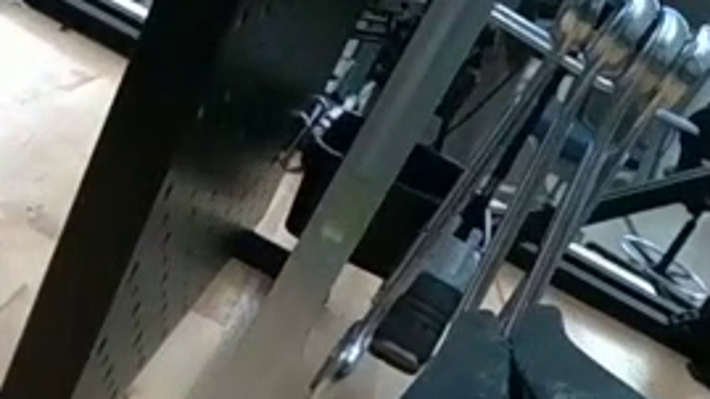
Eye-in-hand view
the spot at (x=138, y=109) depth - 223 millimetres
farthest of the spot at (x=289, y=194) and the spot at (x=283, y=101) - The spot at (x=289, y=194)
lens-to-spot at (x=217, y=344) distance - 440 millimetres
